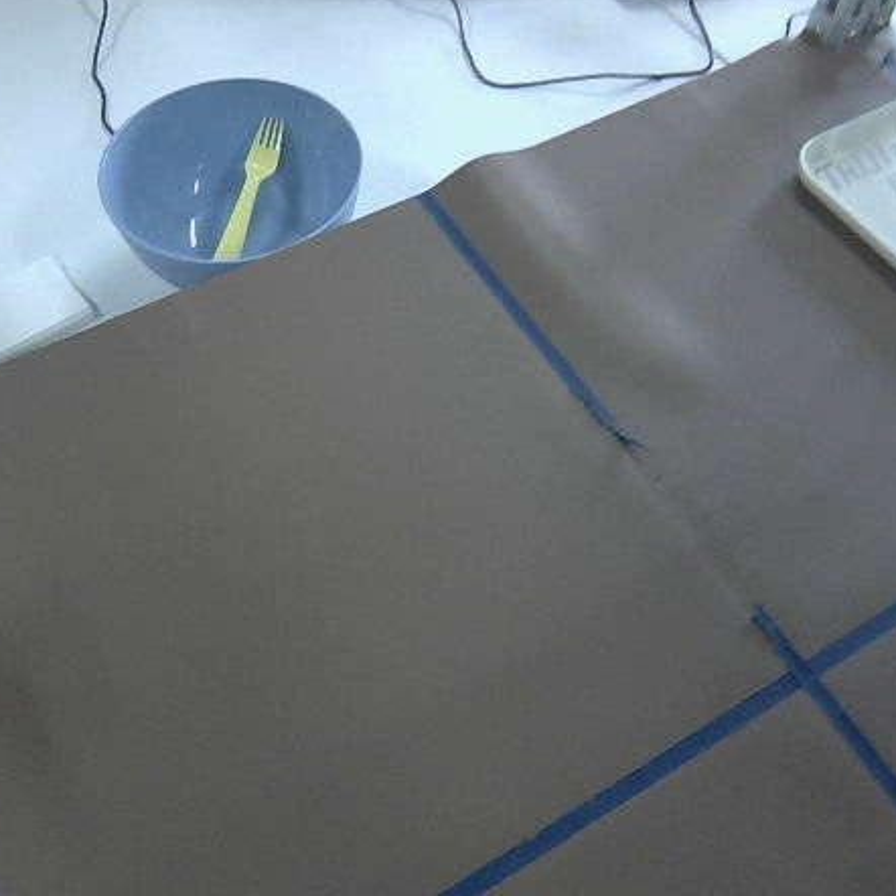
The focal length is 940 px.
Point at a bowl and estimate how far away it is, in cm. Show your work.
Position in the image: (175, 161)
Edges: (110, 217), (348, 123)
Size in pixels = sqrt((348 - 110)^2 + (217 - 123)^2) = 256 px
True size: about 20.0 cm
Depth = focal length * true size / size in pixels = 940 * 20.0 / 256 = 73.4 cm
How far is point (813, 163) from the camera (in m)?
0.715
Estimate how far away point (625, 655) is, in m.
0.499
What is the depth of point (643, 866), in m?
0.440
